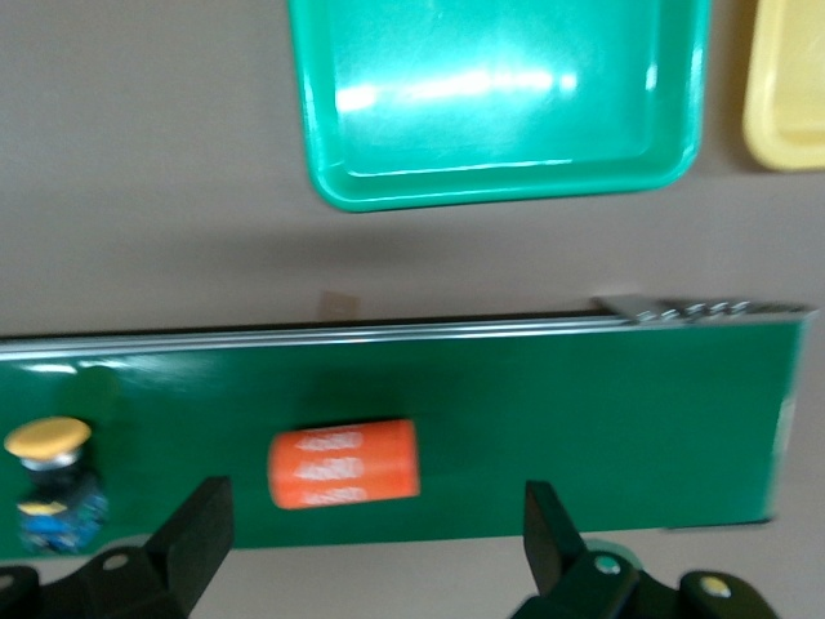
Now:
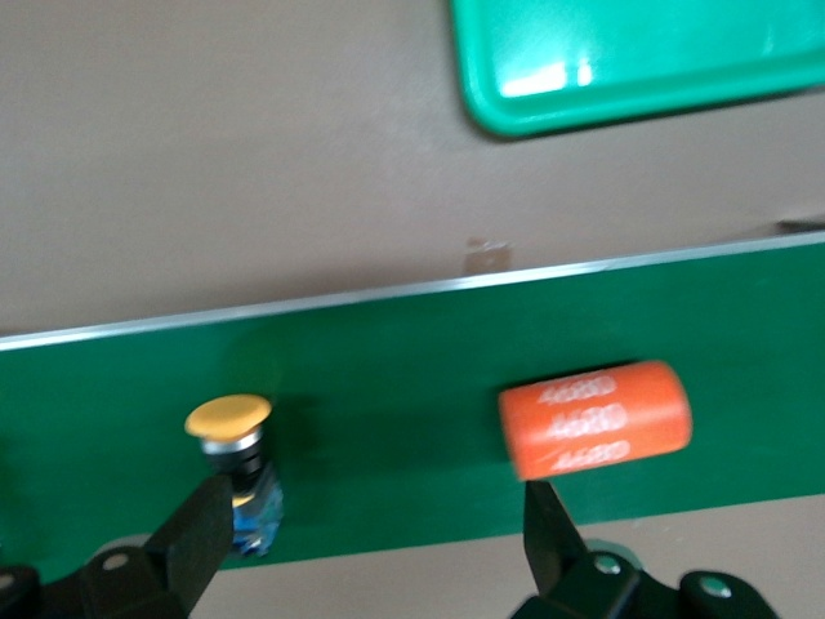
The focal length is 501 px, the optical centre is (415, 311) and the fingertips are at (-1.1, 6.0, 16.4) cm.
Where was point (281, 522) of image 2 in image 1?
[104, 523]
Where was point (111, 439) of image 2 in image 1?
out of view
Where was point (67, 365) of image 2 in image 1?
out of view
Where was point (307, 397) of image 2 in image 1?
[129, 423]
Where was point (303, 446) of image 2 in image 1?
[124, 462]
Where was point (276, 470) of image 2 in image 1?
[99, 481]
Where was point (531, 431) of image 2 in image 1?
[285, 471]
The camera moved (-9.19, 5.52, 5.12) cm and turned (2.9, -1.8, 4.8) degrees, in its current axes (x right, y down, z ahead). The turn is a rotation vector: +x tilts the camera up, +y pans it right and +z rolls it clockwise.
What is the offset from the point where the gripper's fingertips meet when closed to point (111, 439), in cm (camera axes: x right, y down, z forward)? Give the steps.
Same point in image 1: out of view, so can't triangulate
Estimated depth ≈ 26.6 cm
Right of the camera ≈ -16.4 cm
Down from the camera ≈ 6.9 cm
From the fingertips = (right, down, depth) - fingertips = (-16.4, 6.9, 26.6) - (-1.1, 6.0, 16.4) = (-15.3, 0.9, 10.2) cm
If I closed now, would that point be between the fingertips? no
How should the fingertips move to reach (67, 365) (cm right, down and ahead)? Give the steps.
Same point in image 1: out of view, so can't triangulate
Estimated depth ≈ 25.7 cm
Right of the camera ≈ -18.1 cm
Down from the camera ≈ 2.8 cm
From the fingertips = (right, down, depth) - fingertips = (-18.1, 2.8, 25.7) - (-1.1, 6.0, 16.4) = (-17.0, -3.2, 9.3) cm
If I closed now, would that point be between the fingertips? no
